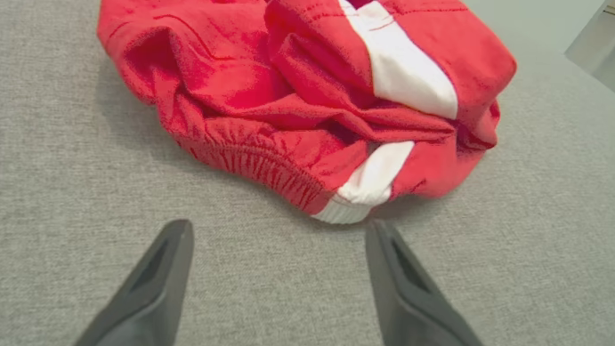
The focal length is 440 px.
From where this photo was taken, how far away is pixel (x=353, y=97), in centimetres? 19.9
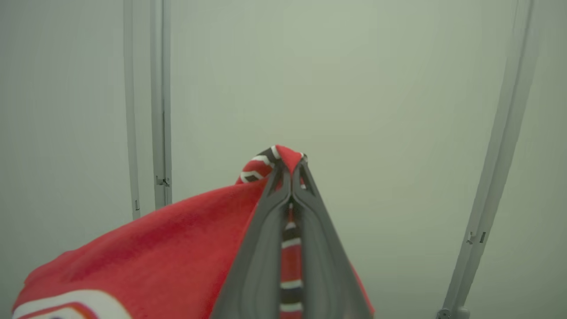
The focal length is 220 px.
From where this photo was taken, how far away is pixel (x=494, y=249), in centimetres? 57.3
